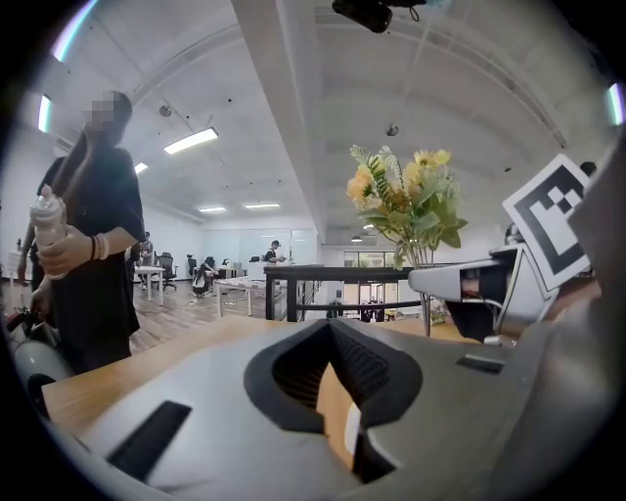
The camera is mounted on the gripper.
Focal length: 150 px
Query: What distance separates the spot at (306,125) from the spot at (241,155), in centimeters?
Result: 267.6
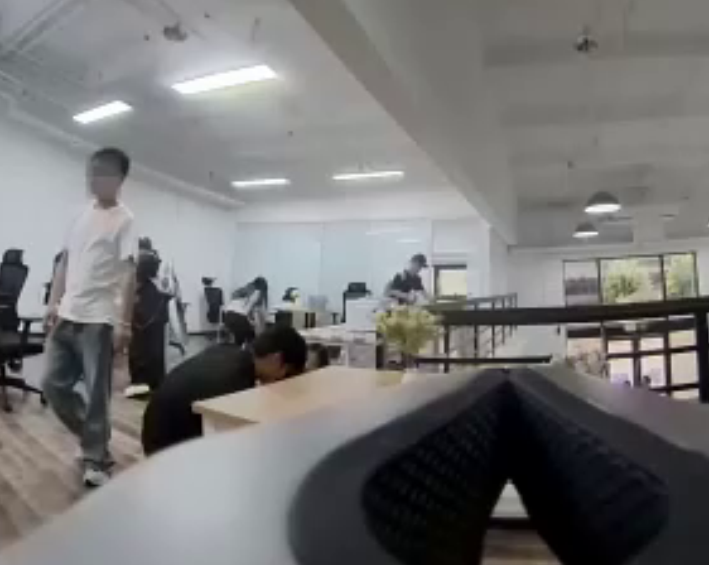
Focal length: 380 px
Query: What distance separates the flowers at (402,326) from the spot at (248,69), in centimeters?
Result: 259.4
